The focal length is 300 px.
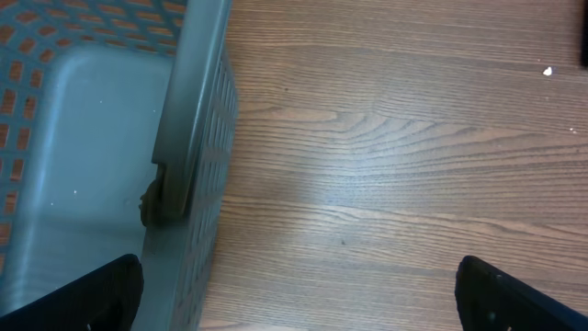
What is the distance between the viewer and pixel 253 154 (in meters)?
0.394

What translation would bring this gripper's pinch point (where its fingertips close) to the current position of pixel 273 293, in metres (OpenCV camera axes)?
(-0.029, 0.133, 0.294)

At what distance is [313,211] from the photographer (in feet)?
1.291

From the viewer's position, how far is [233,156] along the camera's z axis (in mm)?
393

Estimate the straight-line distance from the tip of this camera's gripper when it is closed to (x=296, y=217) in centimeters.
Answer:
29.9

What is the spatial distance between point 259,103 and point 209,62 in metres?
0.245

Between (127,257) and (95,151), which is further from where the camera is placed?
(95,151)

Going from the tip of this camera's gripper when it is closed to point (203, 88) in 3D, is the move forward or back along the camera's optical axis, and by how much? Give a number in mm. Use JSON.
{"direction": "forward", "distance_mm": 57}

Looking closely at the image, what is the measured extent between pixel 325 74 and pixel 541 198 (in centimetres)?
33.6

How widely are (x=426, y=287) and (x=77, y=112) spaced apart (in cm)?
51.3

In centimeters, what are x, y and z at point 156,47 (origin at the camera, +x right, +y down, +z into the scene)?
(-16.6, -14.2, 35.3)

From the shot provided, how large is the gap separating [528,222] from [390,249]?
0.191 meters

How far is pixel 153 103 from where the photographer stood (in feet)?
1.273

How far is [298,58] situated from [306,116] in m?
0.079

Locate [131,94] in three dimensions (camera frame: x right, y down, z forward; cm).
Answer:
(-21.5, -9.4, 38.8)

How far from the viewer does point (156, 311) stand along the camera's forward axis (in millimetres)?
153

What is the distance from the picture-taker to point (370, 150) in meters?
0.397

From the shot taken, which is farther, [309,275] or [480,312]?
[309,275]

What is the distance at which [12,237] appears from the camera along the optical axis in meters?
0.362

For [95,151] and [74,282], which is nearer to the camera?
[74,282]

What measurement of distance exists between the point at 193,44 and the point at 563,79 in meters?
0.492

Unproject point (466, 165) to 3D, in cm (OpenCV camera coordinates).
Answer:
(22.9, -0.1, 39.9)

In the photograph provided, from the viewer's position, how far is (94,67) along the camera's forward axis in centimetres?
38.7

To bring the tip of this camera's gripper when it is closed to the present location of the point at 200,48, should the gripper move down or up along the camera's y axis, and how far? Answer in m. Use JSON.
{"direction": "up", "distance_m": 0.094}

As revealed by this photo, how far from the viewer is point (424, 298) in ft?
1.289
